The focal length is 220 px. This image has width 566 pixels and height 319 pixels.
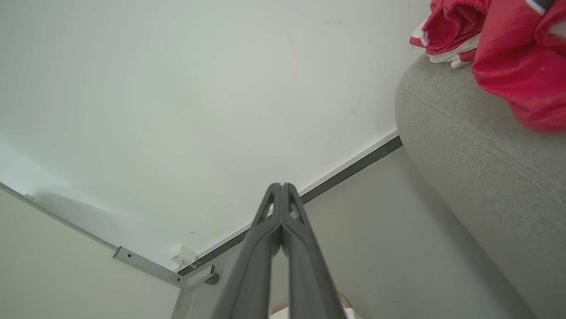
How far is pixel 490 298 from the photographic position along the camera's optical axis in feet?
1.145

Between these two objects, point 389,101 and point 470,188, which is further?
point 389,101

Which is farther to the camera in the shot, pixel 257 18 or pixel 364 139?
pixel 364 139

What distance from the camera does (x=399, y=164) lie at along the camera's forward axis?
0.688m

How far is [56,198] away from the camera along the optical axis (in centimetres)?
84.8

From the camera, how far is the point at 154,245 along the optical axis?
100.0 centimetres

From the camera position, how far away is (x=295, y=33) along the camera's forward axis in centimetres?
56.2

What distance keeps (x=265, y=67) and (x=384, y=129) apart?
402 millimetres

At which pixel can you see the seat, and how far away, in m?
[485,176], 0.216 m

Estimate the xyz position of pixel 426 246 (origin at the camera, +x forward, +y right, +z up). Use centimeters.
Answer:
(48.0, 32.2, -19.6)

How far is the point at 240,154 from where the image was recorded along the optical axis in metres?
0.747

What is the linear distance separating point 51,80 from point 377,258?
3.281 ft

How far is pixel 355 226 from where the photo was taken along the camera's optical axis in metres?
0.644

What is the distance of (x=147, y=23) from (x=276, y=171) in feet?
1.746

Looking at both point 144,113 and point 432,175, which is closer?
point 432,175

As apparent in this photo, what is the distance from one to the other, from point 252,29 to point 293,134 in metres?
0.296

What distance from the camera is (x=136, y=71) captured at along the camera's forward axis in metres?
0.604

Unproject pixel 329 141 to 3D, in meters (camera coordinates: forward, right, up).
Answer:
(0.723, 0.147, 0.057)
